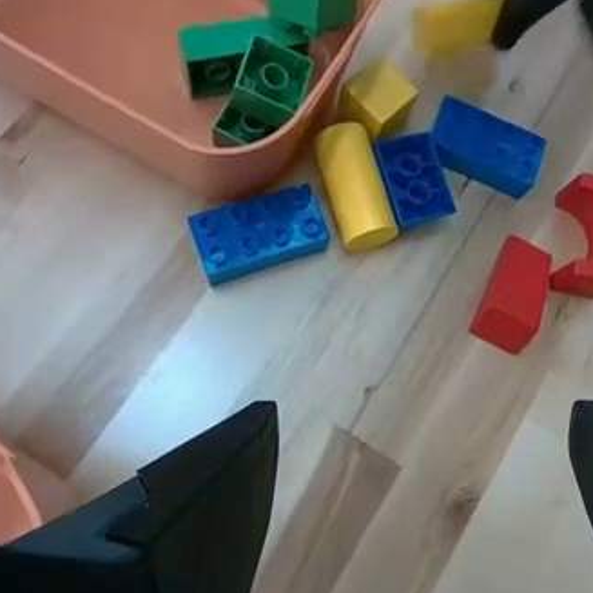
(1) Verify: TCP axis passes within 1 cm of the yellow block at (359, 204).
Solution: nope
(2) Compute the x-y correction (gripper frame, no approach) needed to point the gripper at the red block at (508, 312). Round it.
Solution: The in-plane displacement from the gripper axis to the red block at (508, 312) amounts to 6 cm to the right and 4 cm down.
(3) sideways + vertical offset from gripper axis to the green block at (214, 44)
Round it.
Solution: It needs 9 cm to the left and 9 cm up.
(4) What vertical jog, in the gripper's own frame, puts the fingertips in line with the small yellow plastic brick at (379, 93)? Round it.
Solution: The gripper's vertical error to the small yellow plastic brick at (379, 93), expressed in its own frame, is 6 cm up.
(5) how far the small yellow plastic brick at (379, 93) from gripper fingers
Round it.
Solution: That's about 24 cm.
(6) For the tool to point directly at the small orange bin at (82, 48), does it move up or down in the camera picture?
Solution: That's a move up.
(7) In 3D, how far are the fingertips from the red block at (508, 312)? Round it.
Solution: Something like 20 cm.
